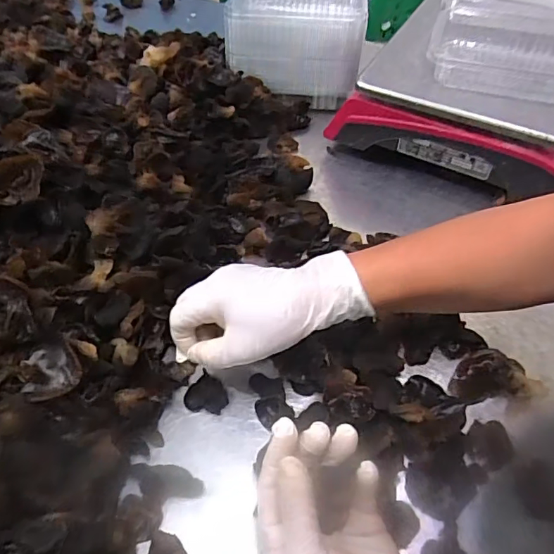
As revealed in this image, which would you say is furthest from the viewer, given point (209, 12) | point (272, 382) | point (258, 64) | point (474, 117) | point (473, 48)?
point (209, 12)

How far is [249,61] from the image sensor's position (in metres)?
0.606

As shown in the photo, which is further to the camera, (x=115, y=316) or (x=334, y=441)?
(x=115, y=316)

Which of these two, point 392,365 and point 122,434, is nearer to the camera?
point 122,434

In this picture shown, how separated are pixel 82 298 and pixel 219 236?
0.162 m

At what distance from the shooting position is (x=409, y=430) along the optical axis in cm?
38.9

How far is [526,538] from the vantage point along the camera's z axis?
1.153ft

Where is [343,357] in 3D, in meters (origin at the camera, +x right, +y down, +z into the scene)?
(0.055, 0.065, 0.429)

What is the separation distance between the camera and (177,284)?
0.440m

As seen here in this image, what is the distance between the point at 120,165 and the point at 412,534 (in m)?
0.403

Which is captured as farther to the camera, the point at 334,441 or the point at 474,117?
the point at 474,117

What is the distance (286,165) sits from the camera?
0.544m

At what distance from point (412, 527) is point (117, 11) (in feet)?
2.952

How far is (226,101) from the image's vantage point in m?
0.561

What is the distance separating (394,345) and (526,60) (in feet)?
1.202

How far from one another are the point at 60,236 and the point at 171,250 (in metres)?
0.096

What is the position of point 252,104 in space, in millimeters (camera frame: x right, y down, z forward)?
(-32, -218, 589)

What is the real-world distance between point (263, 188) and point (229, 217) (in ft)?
0.184

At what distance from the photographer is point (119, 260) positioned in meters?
0.420

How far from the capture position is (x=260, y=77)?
622mm

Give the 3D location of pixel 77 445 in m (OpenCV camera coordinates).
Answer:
(-0.133, 0.110, 0.332)

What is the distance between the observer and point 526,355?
1.457 feet

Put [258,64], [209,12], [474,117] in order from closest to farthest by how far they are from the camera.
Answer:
1. [474,117]
2. [258,64]
3. [209,12]
